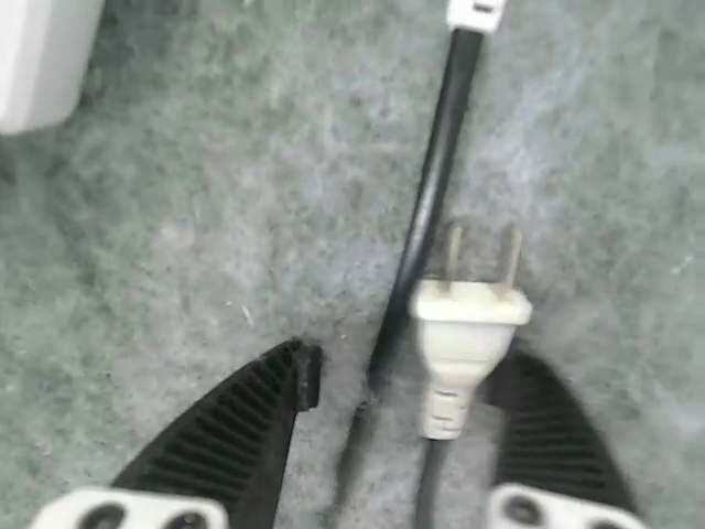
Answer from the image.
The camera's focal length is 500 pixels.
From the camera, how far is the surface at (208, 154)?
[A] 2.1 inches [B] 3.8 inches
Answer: B
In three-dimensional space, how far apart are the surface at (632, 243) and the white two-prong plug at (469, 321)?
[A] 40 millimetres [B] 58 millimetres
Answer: A
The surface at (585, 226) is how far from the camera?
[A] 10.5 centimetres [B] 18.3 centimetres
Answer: A
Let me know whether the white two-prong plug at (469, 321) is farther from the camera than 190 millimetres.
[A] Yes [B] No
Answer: B
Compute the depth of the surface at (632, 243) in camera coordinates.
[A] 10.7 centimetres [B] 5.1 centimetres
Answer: A
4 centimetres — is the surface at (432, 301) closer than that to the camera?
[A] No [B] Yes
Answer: A
